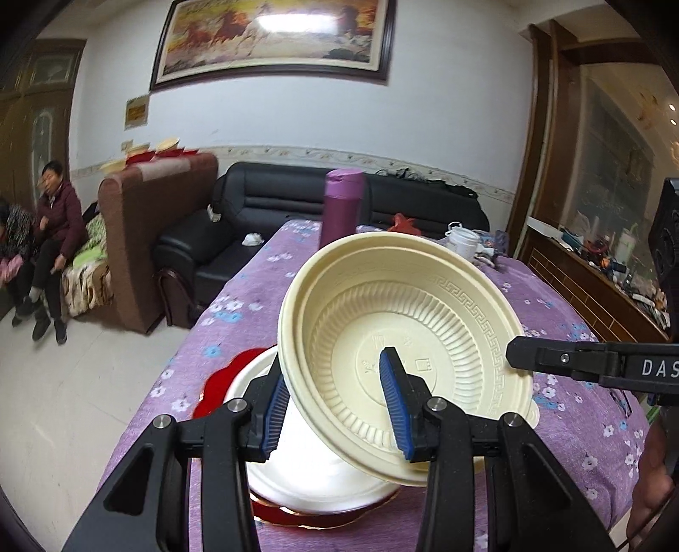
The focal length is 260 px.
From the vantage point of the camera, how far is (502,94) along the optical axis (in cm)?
133.4

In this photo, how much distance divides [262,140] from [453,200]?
4.654 feet

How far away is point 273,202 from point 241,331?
1.388m

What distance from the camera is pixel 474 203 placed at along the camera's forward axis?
161.5 centimetres

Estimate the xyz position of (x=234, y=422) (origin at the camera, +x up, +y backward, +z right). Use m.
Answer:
(-0.044, -0.071, -0.034)

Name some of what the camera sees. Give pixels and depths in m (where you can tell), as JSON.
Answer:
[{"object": "white bowl", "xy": [306, 480]}, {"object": "red plate", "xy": [221, 382], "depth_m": 0.231}]

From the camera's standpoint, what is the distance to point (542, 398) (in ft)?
0.964

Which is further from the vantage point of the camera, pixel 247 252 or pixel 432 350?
pixel 247 252

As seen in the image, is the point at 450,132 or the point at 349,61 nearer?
the point at 349,61

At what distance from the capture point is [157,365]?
1.079 meters

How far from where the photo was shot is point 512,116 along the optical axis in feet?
4.653

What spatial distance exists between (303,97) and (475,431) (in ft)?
6.486

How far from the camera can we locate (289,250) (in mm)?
617

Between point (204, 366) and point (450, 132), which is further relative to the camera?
point (450, 132)

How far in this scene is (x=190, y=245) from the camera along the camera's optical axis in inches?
46.14

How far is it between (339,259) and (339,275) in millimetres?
11

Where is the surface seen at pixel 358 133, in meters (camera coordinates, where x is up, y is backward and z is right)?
(1.070, -1.602, 0.142)

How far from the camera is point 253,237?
1513mm
